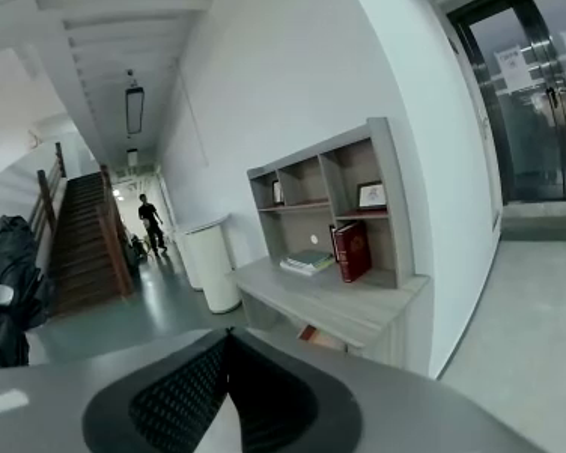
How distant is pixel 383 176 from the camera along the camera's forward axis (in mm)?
839

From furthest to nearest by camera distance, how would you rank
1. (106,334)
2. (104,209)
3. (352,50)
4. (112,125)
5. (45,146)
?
(45,146), (112,125), (104,209), (106,334), (352,50)

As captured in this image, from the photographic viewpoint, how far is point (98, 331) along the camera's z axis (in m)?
1.85

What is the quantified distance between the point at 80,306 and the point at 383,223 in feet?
12.54

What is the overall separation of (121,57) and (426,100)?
9.165ft

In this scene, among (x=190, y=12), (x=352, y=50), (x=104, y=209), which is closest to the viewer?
(x=352, y=50)

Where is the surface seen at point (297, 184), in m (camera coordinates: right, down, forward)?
(0.088, -0.251, 1.358)

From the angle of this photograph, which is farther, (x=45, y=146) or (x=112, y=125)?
(x=45, y=146)

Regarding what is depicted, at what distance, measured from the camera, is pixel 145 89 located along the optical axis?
246.2 centimetres

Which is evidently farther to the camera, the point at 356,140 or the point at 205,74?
the point at 205,74

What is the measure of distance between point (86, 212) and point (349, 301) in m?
5.40

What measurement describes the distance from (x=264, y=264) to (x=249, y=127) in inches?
40.24

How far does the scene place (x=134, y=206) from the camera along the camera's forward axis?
4726 millimetres

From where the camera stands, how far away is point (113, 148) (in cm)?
372.9

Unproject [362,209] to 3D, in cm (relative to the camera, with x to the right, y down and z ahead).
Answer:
(36.7, -7.5, 105.9)

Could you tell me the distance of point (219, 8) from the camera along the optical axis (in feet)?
4.38

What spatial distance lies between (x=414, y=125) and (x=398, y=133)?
0.233 feet

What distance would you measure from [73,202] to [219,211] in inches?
176.46

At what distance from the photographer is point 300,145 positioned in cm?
129.0

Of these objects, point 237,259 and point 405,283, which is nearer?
point 405,283

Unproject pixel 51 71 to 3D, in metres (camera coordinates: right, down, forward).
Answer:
(-2.124, -1.531, 1.192)

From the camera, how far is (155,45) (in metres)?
1.79

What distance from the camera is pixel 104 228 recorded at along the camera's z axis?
2573 millimetres
